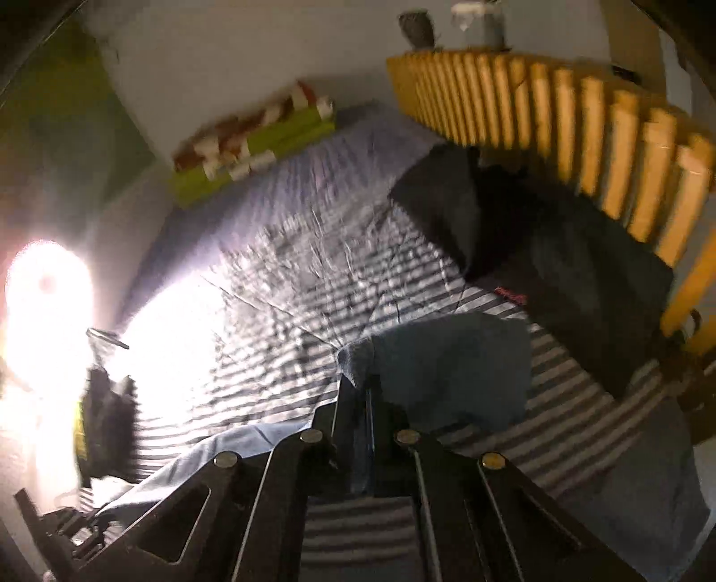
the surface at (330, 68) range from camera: 113.6 cm
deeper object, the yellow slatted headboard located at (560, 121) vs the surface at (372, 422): The yellow slatted headboard located at (560, 121)
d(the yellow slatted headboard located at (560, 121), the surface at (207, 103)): 166.9 cm
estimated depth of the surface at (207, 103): 112.5 cm
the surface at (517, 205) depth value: 36.8 cm
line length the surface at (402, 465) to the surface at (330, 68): 168.9 cm
